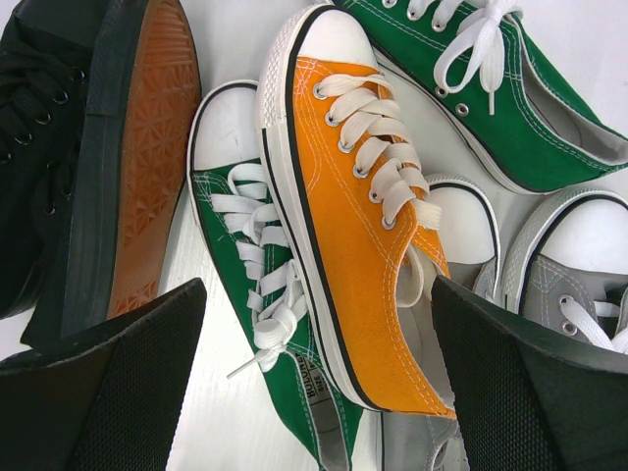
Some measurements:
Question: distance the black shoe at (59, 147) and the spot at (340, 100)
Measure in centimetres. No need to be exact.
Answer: about 17 centimetres

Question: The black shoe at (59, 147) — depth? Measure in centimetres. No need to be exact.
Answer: about 23 centimetres

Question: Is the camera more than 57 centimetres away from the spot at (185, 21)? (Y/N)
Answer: N

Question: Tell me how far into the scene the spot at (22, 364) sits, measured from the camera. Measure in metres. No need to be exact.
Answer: about 0.07 metres

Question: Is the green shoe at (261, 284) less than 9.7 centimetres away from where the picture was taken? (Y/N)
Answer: N

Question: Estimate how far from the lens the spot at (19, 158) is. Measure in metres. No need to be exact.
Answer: about 0.23 metres

